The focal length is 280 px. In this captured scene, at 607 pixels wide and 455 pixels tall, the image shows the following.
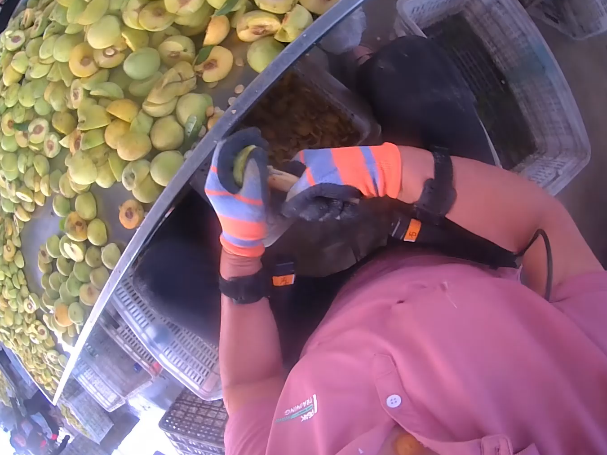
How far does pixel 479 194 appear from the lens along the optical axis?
0.25 meters

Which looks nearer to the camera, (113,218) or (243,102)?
(243,102)

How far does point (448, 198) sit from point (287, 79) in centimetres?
55.7

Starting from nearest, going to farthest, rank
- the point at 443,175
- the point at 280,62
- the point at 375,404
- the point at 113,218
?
the point at 375,404 → the point at 443,175 → the point at 280,62 → the point at 113,218

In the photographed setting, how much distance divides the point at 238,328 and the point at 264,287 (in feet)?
0.22

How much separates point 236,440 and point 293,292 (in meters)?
0.21

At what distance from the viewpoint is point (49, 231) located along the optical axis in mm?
512

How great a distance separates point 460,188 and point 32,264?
44.72 inches

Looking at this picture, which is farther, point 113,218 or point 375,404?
point 113,218

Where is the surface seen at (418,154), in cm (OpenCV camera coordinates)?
(11.9, -7.5, 26.1)

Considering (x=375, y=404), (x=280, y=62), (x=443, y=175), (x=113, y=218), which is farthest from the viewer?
(x=113, y=218)

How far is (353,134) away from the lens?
708 millimetres

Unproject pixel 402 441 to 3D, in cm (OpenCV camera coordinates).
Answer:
(7.3, 14.7, 14.0)

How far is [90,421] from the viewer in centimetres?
128.7

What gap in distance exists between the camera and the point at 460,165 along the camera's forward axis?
25.5 cm

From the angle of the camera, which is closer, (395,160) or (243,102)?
(395,160)

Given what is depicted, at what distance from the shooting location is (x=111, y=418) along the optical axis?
5.081 ft

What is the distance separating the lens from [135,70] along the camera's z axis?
307 millimetres

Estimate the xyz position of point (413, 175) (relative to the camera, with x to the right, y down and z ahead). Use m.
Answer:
(0.114, -0.053, 0.265)

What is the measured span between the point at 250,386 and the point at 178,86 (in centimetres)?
43.2

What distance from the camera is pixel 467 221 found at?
0.865 feet

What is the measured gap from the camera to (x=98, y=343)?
3.030 feet

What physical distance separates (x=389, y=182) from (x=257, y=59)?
0.24m
